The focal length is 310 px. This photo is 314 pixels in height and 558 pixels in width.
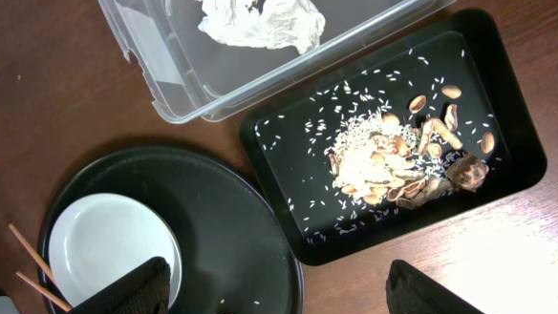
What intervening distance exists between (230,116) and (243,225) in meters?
0.14

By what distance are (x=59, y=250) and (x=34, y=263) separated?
6.9 cm

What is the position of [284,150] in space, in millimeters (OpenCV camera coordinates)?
(6, -8, 369)

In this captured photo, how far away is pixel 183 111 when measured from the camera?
0.977 ft

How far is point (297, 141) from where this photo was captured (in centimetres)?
36.5

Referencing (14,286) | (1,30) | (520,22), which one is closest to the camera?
(520,22)

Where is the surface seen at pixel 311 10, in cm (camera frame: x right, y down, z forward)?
(3.6, -15.9, 33.7)

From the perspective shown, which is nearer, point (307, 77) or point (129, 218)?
point (307, 77)

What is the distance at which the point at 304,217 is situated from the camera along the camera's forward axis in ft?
1.23

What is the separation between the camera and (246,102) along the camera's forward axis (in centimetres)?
36.5

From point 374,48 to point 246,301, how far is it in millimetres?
344

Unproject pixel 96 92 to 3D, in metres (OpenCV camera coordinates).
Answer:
(-0.234, -0.083, 0.395)

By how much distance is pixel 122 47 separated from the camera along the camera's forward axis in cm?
27.5

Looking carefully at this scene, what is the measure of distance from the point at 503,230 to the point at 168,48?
437 mm

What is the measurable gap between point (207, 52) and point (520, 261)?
0.43 meters

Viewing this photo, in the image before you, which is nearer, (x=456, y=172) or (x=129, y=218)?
(x=456, y=172)

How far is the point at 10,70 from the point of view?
40.8cm

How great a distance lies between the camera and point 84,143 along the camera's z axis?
405 millimetres

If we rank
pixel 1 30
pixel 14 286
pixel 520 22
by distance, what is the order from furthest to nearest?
pixel 14 286 > pixel 1 30 > pixel 520 22

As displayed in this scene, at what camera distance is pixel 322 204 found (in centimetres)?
37.0

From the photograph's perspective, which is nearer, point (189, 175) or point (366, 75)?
point (366, 75)

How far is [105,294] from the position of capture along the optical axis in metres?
0.07

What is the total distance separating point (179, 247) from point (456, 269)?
34.1 cm
